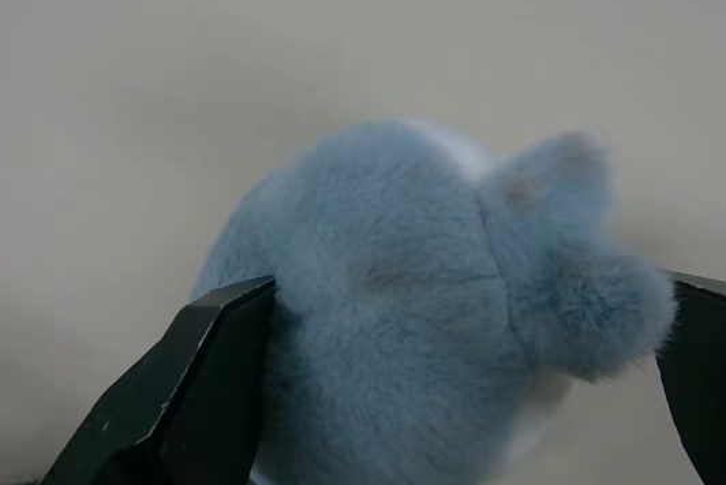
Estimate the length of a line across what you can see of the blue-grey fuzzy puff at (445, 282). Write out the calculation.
Actual size ≈ 6.6 cm
Edge pixels: (264, 404), (608, 175)
Apparent size = √((608 − 264)² + (404 − 175)²) = 413 px
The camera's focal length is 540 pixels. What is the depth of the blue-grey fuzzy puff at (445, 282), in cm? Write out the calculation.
Distance from the camera = focal length × actual size / apparent size = 540 × 6.6 / 413 = 8.6 cm
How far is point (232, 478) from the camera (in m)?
0.075
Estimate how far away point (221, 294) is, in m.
0.083
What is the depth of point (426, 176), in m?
0.088
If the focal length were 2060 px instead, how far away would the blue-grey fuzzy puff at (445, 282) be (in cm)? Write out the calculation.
Distance from the camera = focal length × actual size / apparent size = 2060 × 6.6 / 413 = 32.9 cm
